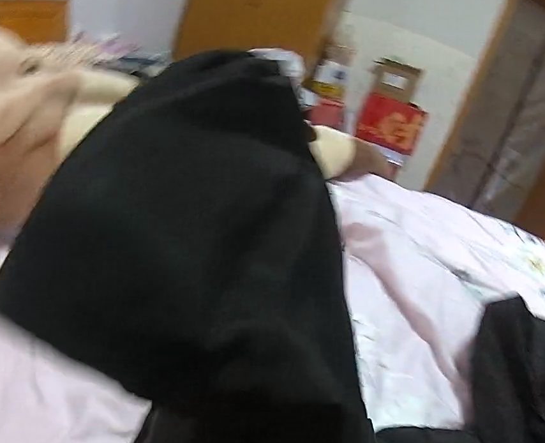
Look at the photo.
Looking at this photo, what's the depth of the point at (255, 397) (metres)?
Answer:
The camera is 0.075 metres from the point at (255, 397).
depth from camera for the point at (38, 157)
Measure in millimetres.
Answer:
436 millimetres or so.
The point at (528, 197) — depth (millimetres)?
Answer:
Close to 2617 millimetres.
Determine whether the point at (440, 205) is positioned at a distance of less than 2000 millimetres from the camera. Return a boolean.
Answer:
true
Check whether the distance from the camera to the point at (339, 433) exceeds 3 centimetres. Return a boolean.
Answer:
true
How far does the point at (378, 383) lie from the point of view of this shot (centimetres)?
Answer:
About 35.7 centimetres.
